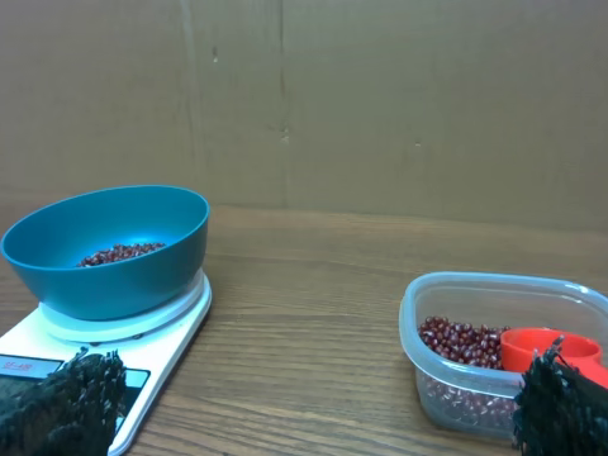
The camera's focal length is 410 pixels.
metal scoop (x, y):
not in the image
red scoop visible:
Y
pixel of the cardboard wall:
431,101
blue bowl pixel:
108,251
